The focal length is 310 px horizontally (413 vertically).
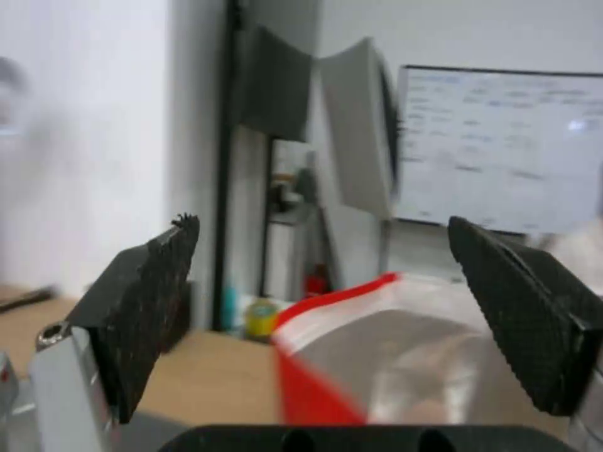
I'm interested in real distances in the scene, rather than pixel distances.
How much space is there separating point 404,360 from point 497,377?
93 millimetres

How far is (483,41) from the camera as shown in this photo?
244.4 cm

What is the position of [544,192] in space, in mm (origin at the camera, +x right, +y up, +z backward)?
(1965, 194, -2489)

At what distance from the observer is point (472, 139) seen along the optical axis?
2.485 metres

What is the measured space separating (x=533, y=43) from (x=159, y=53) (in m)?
2.795

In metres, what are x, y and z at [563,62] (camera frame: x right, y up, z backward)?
(2.003, 0.936, -2.359)

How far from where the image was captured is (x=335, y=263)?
2.979 metres

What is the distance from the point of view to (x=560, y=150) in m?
2.410

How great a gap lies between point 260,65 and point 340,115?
0.900 m

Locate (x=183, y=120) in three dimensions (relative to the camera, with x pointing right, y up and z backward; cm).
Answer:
(-32.4, 20.9, -82.5)

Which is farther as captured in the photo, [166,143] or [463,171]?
[463,171]

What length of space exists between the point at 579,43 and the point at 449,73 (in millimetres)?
948

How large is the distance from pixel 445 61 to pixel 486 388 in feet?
8.703

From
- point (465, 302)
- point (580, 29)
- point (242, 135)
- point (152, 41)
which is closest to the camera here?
point (465, 302)

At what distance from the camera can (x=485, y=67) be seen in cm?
246.1

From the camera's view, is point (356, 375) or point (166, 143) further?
point (166, 143)

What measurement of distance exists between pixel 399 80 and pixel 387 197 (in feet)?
4.070

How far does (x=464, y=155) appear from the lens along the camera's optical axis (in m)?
2.516

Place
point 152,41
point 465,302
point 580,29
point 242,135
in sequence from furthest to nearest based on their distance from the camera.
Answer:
point 580,29 > point 242,135 > point 152,41 > point 465,302

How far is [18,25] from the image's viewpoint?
799mm

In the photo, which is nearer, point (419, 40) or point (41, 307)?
point (41, 307)

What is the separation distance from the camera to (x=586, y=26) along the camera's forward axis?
2.303 m

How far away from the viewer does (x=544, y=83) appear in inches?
92.16
